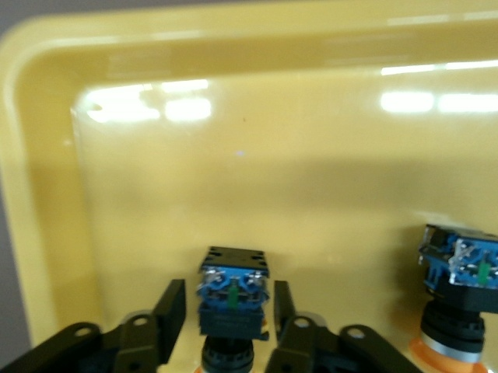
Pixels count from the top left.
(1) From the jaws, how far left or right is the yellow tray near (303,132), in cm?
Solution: right by 4.1 cm
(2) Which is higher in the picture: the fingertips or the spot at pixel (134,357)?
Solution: the fingertips
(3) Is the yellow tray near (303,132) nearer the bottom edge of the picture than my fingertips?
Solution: no
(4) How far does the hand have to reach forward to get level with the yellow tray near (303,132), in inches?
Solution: 0.6 in
